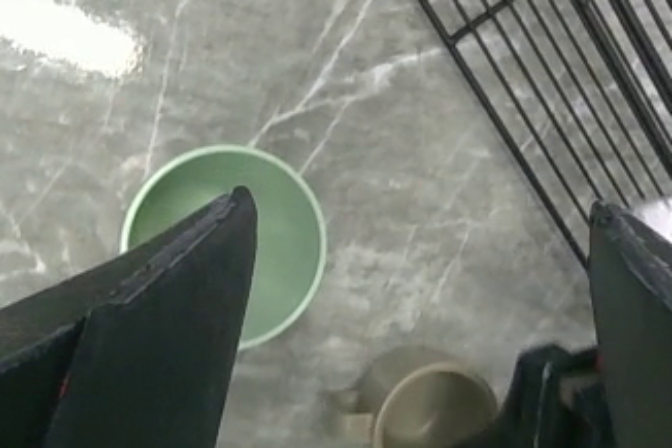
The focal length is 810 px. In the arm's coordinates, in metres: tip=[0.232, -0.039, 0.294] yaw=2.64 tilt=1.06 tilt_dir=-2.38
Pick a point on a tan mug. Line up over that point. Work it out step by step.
Tan mug: at (417, 401)
Spot straight below the gripper: (176, 201)
Gap right in the image ≈ 0.118 m
Gap up in the image ≈ -0.101 m
Image right, in the arm's axes = (cos(yaw), sin(yaw)) = (cos(2.64), sin(2.64)) = (-0.877, 0.481)
Image up, in the arm's axes = (-sin(yaw), cos(yaw)) = (-0.481, -0.877)
Move = gap right * image right + gap up * image up = 0.118 * (-0.877, 0.481) + (-0.101) * (-0.481, -0.877) = (-0.055, 0.145) m
New position = tip + move = (0.232, -0.039) + (-0.055, 0.145) = (0.177, 0.106) m
Distance to move = sqrt((-0.055)^2 + 0.145^2) = 0.155 m
Already lined up (within 0.02 m)? 0.155 >= 0.02, so no
